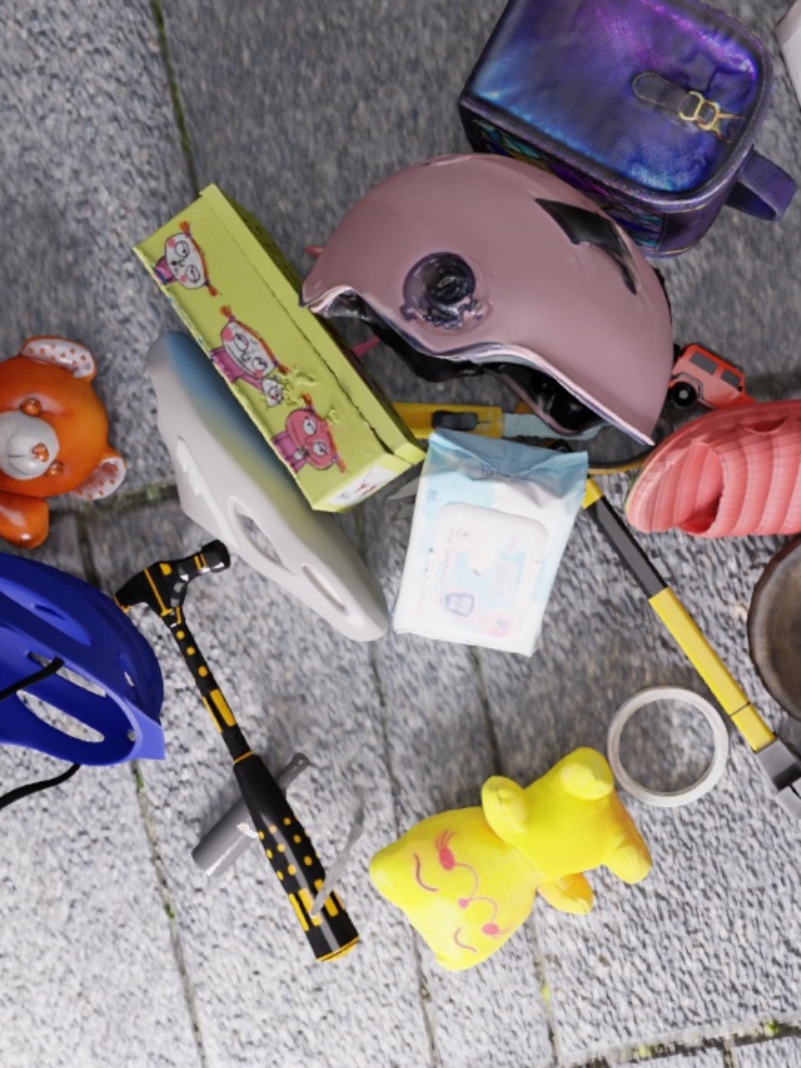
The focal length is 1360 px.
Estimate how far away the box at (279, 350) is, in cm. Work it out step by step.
Edge pixels: (177, 213), (377, 492)
Real size across the line of sight: about 23.9 cm
Apparent size = sqrt((377 - 177)^2 + (492 - 213)^2) = 343 px
Distance = focal length * real size / apparent size = 1360 * 23.9 / 343 = 94.8 cm
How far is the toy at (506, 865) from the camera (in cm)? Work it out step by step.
Edge pixels: (378, 892), (615, 781)
Real size across the line of sight: about 19.5 cm
Apparent size = sqrt((615 - 378)^2 + (892 - 781)^2) = 262 px
Distance = focal length * real size / apparent size = 1360 * 19.5 / 262 = 101.2 cm
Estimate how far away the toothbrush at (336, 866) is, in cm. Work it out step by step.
Edge pixels: (363, 822), (310, 916)
Real size across the line of sight: about 7.7 cm
Apparent size = sqrt((363 - 310)^2 + (916 - 822)^2) = 108 px
Distance = focal length * real size / apparent size = 1360 * 7.7 / 108 = 97.0 cm
